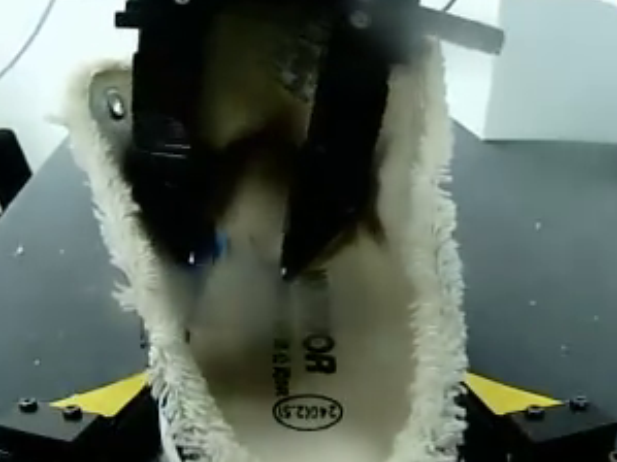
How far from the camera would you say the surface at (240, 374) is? 11.6 cm
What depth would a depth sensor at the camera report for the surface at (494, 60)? 30.5 cm
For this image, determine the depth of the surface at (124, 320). 15.8 cm
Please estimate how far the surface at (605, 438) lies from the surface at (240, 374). 9.3 cm
